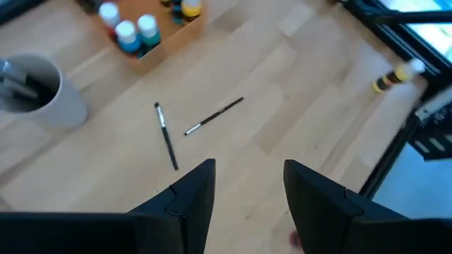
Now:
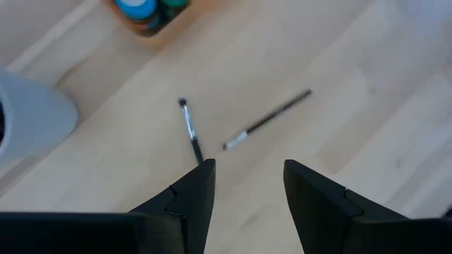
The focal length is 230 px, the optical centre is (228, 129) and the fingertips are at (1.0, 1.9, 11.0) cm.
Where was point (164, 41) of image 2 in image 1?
[146, 70]
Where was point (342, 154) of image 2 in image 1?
[272, 140]
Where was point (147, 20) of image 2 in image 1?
[134, 53]
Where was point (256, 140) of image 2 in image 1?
[207, 130]
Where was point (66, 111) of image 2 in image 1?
[81, 109]
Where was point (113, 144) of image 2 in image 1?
[108, 134]
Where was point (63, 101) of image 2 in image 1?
[81, 101]
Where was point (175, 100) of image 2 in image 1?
[152, 104]
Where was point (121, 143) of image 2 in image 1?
[113, 133]
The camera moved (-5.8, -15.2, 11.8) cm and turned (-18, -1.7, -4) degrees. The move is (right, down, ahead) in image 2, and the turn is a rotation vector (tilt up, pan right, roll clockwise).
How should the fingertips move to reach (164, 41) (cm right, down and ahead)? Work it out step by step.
Same point in image 1: (146, 70)
Lens distortion: small
Without the rotation = (146, 70) rotated by (18, 1.7, 4) degrees = (150, -22)
Disparity in y = -22 - 41 = -63 px
Pixels from centre = -22 - 129 = -151 px
Depth = (focal length * move down - pixels from centre * move ahead) / disparity = (230 * (-15.2) - (-151) * 11.8) / (-63) = (-3496 - (-1781.8)) / (-63) = -1714.2 / (-63) = 27.2 cm
Right of the camera = (x - centre x) * depth / focal length = (164 - 228) * 27.2 / 230 = -7.6 cm
Down from the camera = (y - centre y) * depth / focal length = (41 - 129) * 27.2 / 230 = -10.4 cm
Offset = (right, down, depth) - fingertips = (-7.6, -10.4, 27.2) - (1.0, 1.9, 11.0) = (-8.6, -12.3, 16.2) cm
Would closing now pinch that exact spot? no
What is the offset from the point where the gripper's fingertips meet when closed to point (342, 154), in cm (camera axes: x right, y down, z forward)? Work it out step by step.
Same point in image 1: (272, 140)
Lens distortion: small
Without the rotation = (272, 140) rotated by (18, 1.7, 4) degrees = (282, 70)
Disparity in y = 70 - 154 = -84 px
Pixels from centre = 70 - 129 = -59 px
Depth = (focal length * move down - pixels from centre * move ahead) / disparity = (230 * (-15.2) - (-59) * 11.8) / (-84) = (-3496 - (-696.2)) / (-84) = -2799.8 / (-84) = 33.3 cm
Right of the camera: about 16.8 cm
Down from the camera: about 3.7 cm
Offset = (right, down, depth) - fingertips = (16.8, 3.7, 33.3) - (1.0, 1.9, 11.0) = (15.8, 1.8, 22.3) cm
Would closing now pinch that exact spot? no
